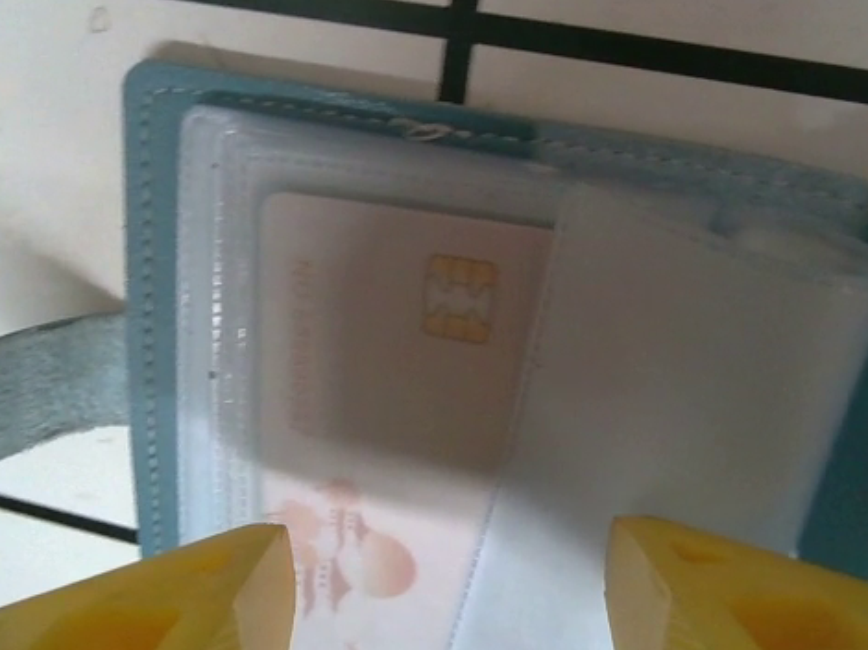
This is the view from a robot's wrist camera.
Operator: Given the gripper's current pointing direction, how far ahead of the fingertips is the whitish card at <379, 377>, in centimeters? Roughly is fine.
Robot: 2 cm.
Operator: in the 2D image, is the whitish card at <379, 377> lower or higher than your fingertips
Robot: Higher.
